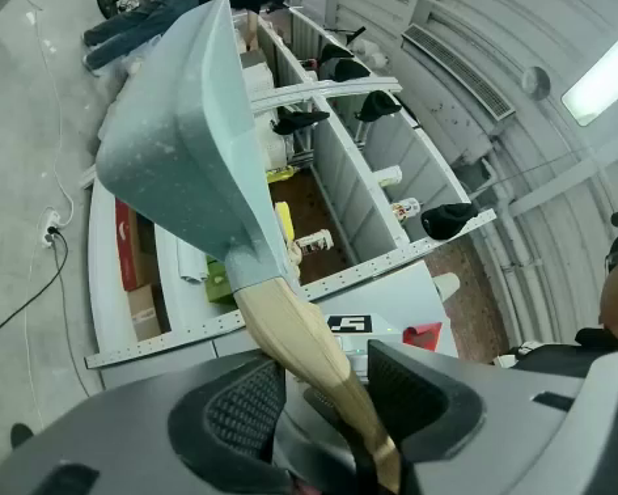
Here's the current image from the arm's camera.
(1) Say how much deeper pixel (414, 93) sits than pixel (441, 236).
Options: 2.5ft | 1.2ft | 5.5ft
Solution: 2.5ft
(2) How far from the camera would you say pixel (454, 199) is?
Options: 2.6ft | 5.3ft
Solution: 2.6ft
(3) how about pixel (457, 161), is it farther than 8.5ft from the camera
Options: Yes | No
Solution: No
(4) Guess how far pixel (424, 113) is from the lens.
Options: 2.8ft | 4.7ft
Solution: 4.7ft
